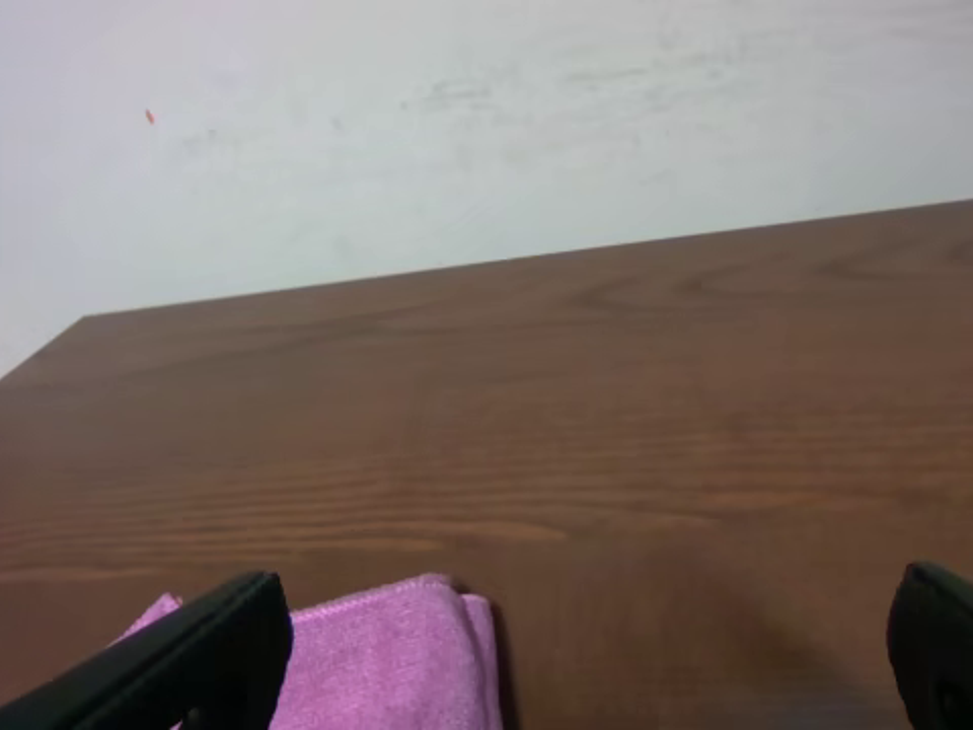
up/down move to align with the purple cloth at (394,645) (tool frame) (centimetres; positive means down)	+13.0
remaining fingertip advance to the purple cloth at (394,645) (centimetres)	10.4
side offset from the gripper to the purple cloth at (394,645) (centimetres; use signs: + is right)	-6.8
